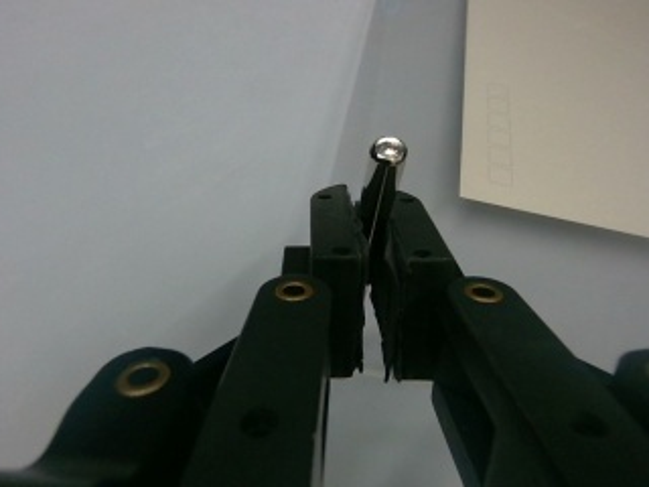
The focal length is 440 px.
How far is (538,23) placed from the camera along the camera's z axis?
0.239m

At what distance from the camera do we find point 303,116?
18.9cm

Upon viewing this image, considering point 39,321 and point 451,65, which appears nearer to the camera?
point 39,321

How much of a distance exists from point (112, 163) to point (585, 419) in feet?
0.560

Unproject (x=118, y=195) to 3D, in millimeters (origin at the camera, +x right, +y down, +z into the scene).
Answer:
(-75, -17, 161)

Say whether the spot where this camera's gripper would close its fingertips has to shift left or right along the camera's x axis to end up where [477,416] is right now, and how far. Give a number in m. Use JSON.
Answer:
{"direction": "right", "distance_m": 0.018}

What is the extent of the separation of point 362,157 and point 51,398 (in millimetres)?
132

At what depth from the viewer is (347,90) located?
0.655 ft

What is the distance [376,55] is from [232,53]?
0.069 meters

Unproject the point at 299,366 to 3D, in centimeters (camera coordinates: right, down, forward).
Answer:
(-0.3, 1.7, 6.0)

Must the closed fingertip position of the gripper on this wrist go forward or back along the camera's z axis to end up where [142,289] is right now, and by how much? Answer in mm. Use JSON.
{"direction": "forward", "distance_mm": 35}

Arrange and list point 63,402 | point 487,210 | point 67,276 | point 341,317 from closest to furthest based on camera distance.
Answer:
point 341,317 < point 63,402 < point 67,276 < point 487,210

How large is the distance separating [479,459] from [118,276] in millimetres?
121

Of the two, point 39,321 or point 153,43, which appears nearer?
point 39,321

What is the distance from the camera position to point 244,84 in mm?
198

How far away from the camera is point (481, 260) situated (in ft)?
0.505

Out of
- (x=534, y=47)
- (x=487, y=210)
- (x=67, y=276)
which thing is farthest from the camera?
(x=534, y=47)

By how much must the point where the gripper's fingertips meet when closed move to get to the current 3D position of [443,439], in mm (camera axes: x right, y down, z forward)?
(26, 59, 15)

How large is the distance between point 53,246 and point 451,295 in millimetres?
134

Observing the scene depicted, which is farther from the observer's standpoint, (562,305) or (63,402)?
(562,305)

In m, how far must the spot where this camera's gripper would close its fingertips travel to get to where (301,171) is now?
0.070

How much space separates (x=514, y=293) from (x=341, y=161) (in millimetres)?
111

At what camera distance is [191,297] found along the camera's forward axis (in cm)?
14.2

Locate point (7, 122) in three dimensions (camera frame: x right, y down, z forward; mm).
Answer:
(-127, -49, 178)

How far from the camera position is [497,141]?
0.186 m

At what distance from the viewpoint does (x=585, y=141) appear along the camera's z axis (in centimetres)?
19.0

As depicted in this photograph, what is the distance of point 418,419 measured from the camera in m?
0.125
